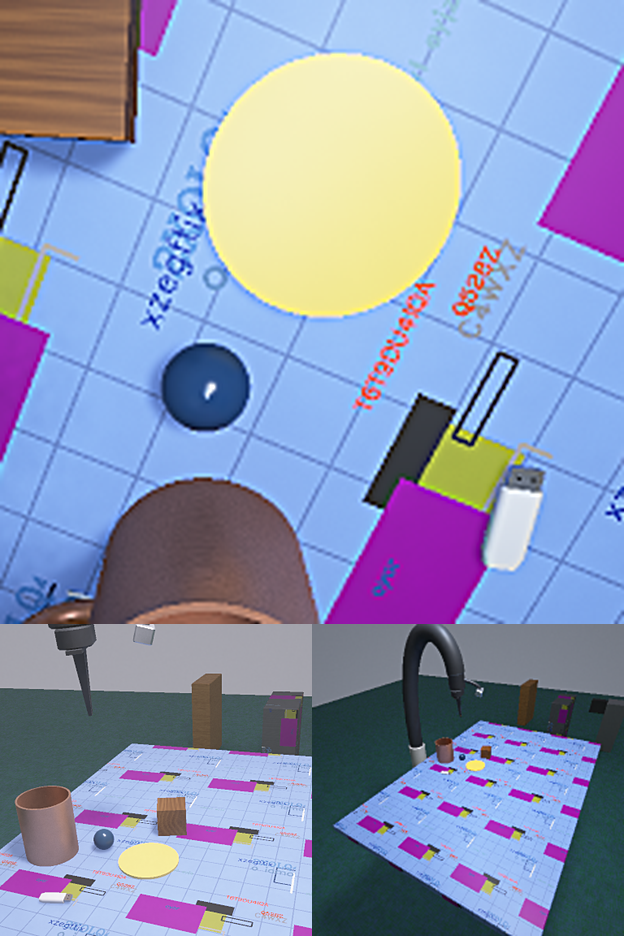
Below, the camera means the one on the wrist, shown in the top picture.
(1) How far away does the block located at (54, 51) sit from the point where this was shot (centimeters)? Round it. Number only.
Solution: 26
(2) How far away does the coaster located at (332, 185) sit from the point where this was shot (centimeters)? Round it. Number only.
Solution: 33
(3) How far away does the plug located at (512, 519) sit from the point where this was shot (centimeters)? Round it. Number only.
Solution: 36
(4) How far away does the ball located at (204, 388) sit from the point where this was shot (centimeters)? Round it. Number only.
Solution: 30
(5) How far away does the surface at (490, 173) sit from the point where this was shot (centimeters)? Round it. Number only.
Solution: 34
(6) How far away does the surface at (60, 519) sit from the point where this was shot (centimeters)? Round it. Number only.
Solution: 34
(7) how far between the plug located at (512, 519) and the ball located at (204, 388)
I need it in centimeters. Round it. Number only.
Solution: 15
